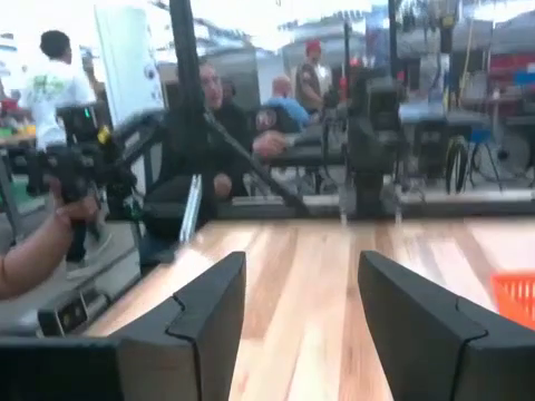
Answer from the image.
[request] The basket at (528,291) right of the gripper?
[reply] yes
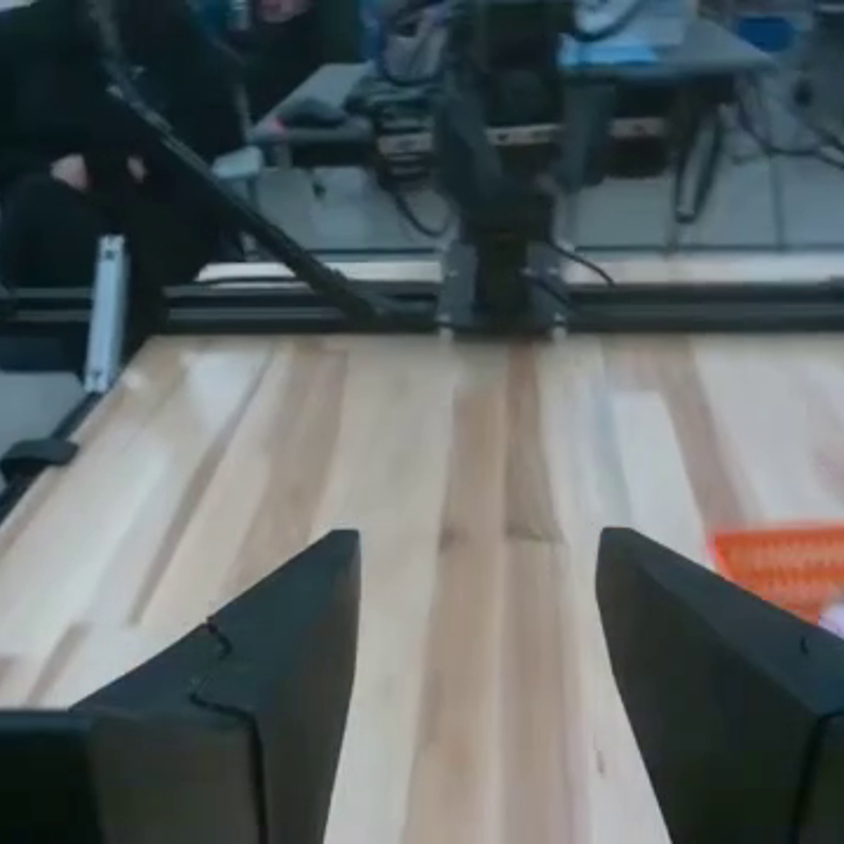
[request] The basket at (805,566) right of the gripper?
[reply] yes
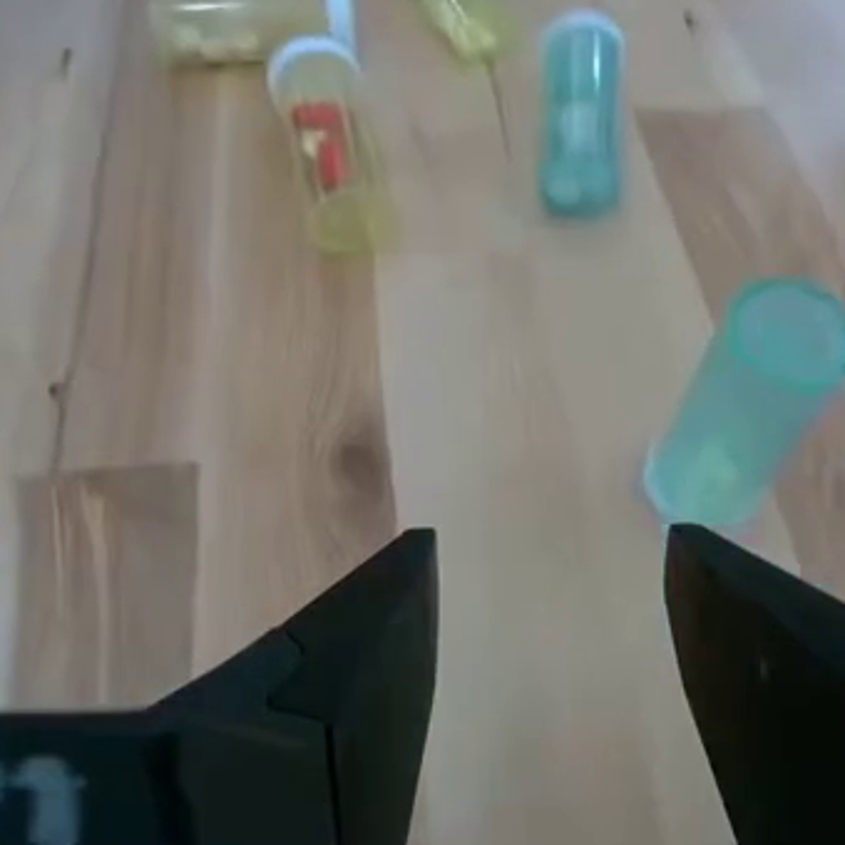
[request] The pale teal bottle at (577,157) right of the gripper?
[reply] yes
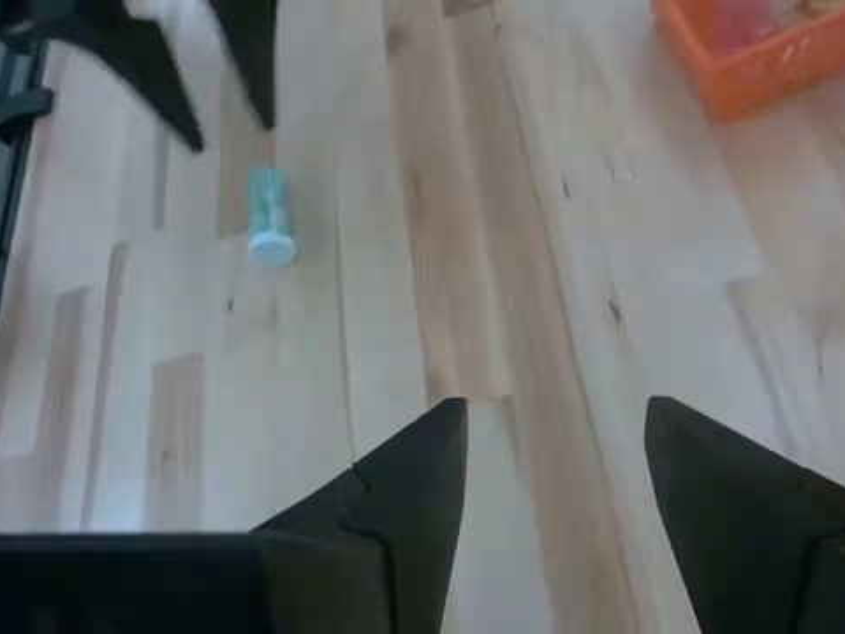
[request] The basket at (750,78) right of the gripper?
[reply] yes
